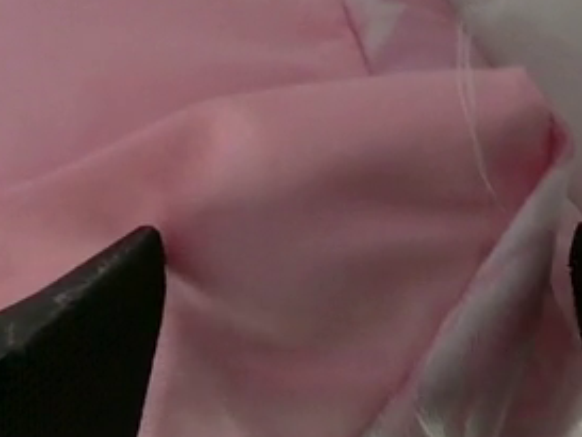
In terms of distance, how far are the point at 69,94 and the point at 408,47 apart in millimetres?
82

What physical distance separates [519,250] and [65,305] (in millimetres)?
68

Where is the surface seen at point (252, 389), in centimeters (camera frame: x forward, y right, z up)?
(14.0, -0.6, -2.7)

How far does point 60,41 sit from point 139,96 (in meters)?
0.036

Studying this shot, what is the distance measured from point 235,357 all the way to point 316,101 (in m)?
0.046

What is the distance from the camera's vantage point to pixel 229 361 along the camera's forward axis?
0.464 feet

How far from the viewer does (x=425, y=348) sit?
0.448 ft

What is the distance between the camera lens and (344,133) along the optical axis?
14.4 cm

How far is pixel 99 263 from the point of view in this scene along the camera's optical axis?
13.0cm

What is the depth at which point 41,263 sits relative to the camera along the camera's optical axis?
6.07 inches

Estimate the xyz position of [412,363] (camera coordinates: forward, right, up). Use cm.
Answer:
(13.6, 2.0, -2.3)

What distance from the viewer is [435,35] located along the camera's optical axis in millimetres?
209

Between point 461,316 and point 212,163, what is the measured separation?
51 mm

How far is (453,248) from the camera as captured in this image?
144mm

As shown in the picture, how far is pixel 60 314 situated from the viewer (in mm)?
108

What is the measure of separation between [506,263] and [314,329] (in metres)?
0.034

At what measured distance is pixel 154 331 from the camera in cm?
14.4

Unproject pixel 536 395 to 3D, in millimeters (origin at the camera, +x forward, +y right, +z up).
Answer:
(137, 40, -29)
